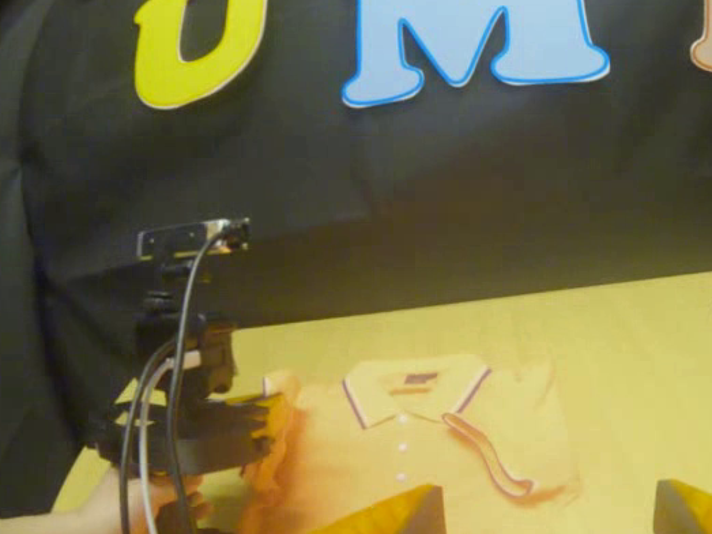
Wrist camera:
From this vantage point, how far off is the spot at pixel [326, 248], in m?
0.661 metres
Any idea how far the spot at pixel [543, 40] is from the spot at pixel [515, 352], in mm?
461 millimetres
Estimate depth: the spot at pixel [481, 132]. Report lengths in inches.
21.2 inches
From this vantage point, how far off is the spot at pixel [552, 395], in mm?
396 millimetres
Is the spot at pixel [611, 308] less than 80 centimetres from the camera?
Yes
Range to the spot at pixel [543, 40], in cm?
46.1 centimetres
